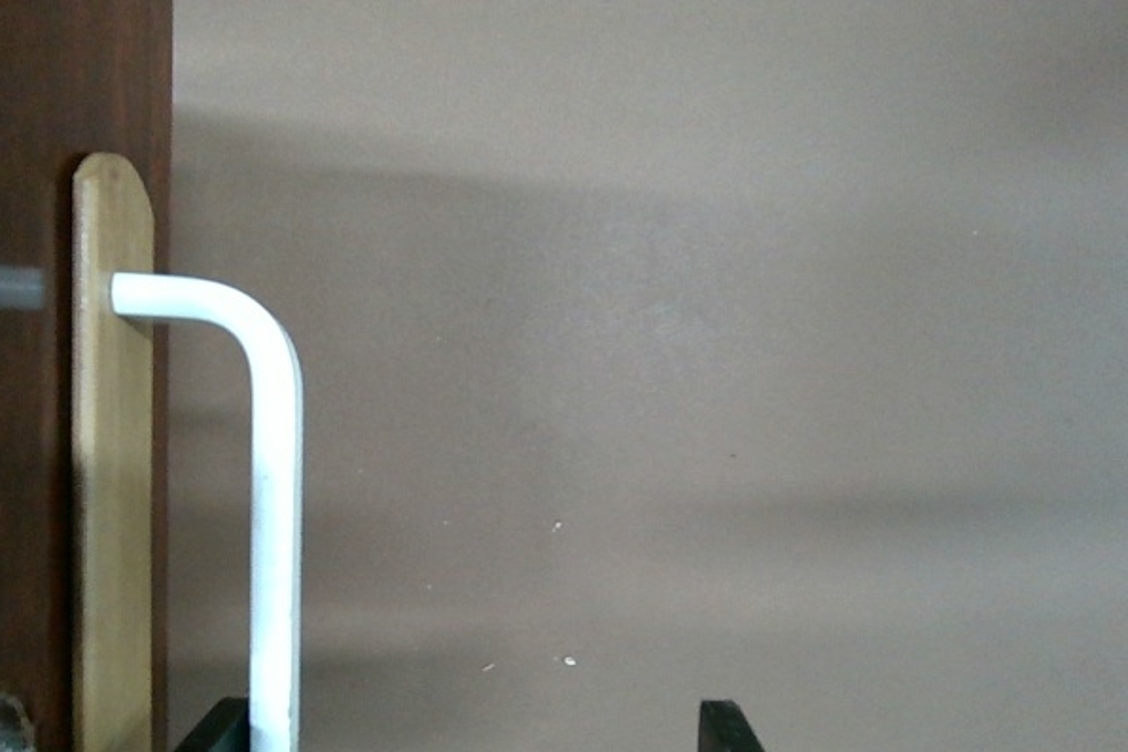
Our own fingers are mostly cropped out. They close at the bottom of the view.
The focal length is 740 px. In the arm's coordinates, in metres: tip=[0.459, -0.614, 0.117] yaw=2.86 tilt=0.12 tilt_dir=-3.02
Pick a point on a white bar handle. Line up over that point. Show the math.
White bar handle: pixel (158, 298)
Where the gripper would land: (467, 609)
Gap right in the image ~ -0.057 m
Gap up in the image ~ 0.094 m
Image right, in the arm's axes = (cos(yaw), sin(yaw)) = (cos(2.86), sin(2.86)) = (-0.961, 0.278)
Image up, in the arm's axes = (-sin(yaw), cos(yaw)) = (-0.278, -0.961)
Move = gap right * image right + gap up * image up = -0.057 * (-0.961, 0.278) + 0.094 * (-0.278, -0.961) = (0.029, -0.106) m
Goal = tip + move = (0.459, -0.614) + (0.029, -0.106) = (0.488, -0.720) m
Length of the move = sqrt(0.029**2 + (-0.106)**2) = 0.110 m
Lined up already (within 0.02 m)? 0.110 >= 0.02, so no
